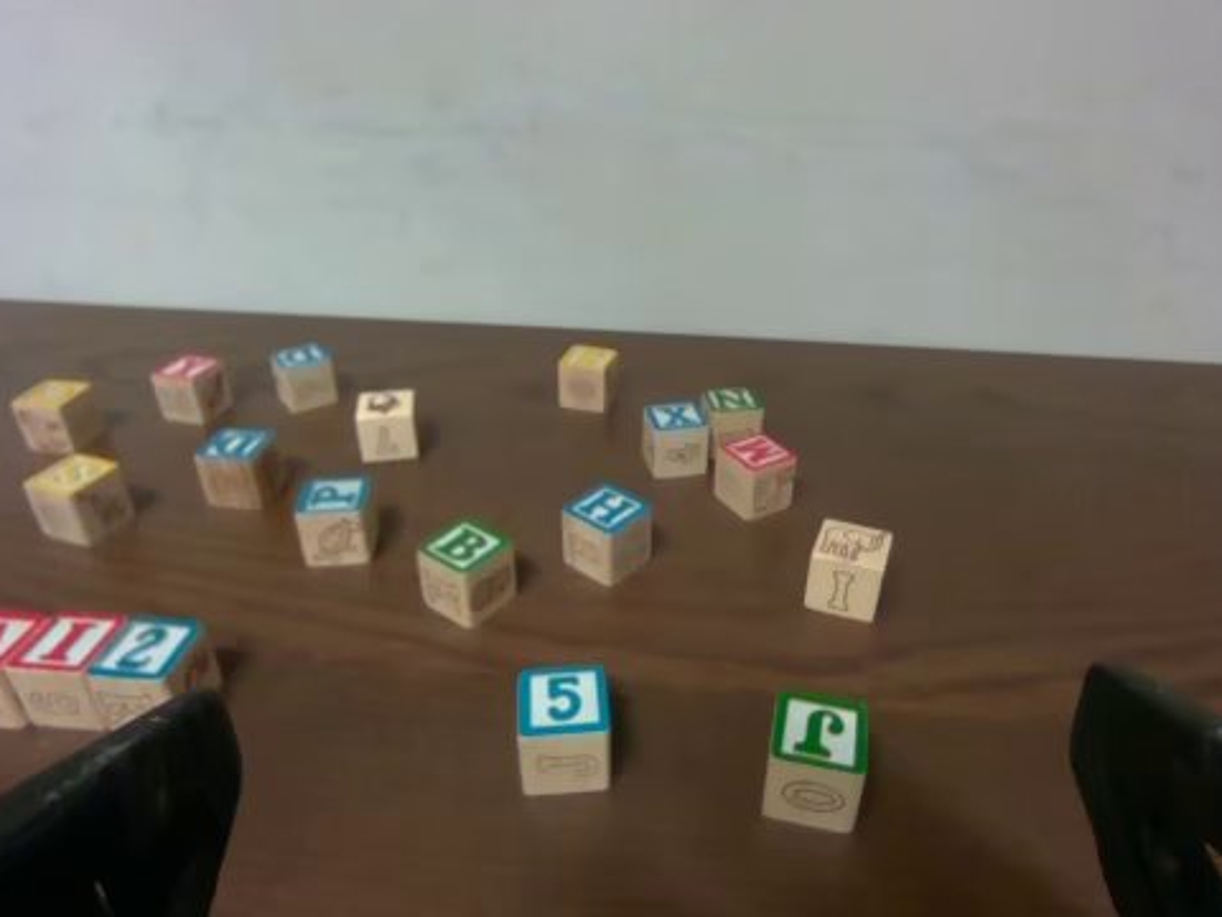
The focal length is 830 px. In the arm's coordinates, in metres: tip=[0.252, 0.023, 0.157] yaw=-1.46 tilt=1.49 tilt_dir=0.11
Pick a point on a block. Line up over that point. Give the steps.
Block: at (561, 729)
Going straight down, the gripper lands: below the image
Error right in the image ≈ -0.025 m
Error up in the image ≈ 0.122 m
Image right, in the arm's axes = (cos(yaw), sin(yaw)) = (cos(-1.46), sin(-1.46)) = (0.111, -0.994)
Image up, in the arm's axes = (-sin(yaw), cos(yaw)) = (0.994, 0.111)
Move = error right × image right + error up × image up = -0.025 × (0.111, -0.994) + 0.122 × (0.994, 0.111) = (0.118, 0.038) m
Target = tip + move = (0.252, 0.023) + (0.118, 0.038) = (0.370, 0.061) m
Distance to move = √(0.118² + 0.038²) = 0.124 m
Lined up already (within 0.02 m)? 0.124 ≥ 0.02, so no
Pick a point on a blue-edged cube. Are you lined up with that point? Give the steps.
Blue-edged cube: at (334, 518)
Going straight down, the gripper lands: below the image
Error right in the image ≈ -0.135 m
Error up in the image ≈ 0.240 m
Image right, in the arm's axes = (cos(yaw), sin(yaw)) = (cos(-1.46), sin(-1.46)) = (0.111, -0.994)
Image up, in the arm's axes = (-sin(yaw), cos(yaw)) = (0.994, 0.111)
Move = error right × image right + error up × image up = -0.135 × (0.111, -0.994) + 0.240 × (0.994, 0.111) = (0.224, 0.161) m
Target = tip + move = (0.252, 0.023) + (0.224, 0.161) = (0.476, 0.184) m
Distance to move = √(0.224² + 0.161²) = 0.276 m
Lined up (within 0.02 m)? 0.276 ≥ 0.02, so no
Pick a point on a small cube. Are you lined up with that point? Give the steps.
Small cube: at (607, 513)
Going straight down, the gripper lands: below the image
Error right in the image ≈ -0.013 m
Error up in the image ≈ 0.242 m
Image right, in the arm's axes = (cos(yaw), sin(yaw)) = (cos(-1.46), sin(-1.46)) = (0.111, -0.994)
Image up, in the arm's axes = (-sin(yaw), cos(yaw)) = (0.994, 0.111)
Move = error right × image right + error up × image up = -0.013 × (0.111, -0.994) + 0.242 × (0.994, 0.111) = (0.239, 0.040) m
Target = tip + move = (0.252, 0.023) + (0.239, 0.040) = (0.491, 0.063) m
Distance to move = √(0.239² + 0.040²) = 0.242 m
Lined up (within 0.02 m)? 0.242 ≥ 0.02, so no
